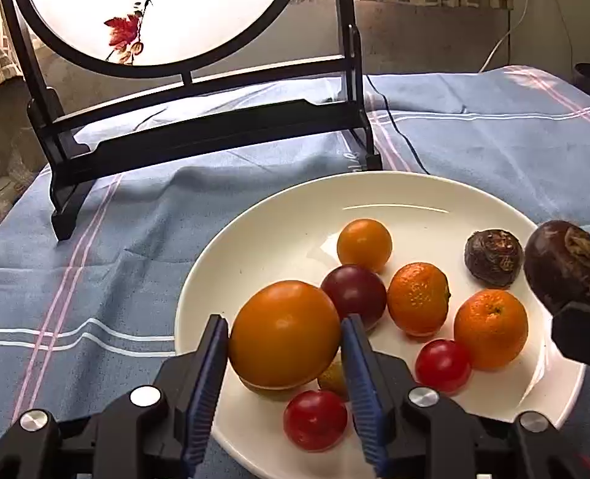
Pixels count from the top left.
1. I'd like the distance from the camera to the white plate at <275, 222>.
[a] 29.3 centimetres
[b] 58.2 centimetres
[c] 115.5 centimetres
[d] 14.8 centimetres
a
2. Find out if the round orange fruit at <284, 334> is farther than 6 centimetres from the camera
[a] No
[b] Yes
b
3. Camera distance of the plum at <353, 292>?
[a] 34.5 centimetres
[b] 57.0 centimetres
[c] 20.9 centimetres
c
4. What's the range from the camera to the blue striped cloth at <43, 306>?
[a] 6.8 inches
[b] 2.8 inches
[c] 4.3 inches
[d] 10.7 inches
d
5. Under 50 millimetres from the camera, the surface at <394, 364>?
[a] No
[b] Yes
a
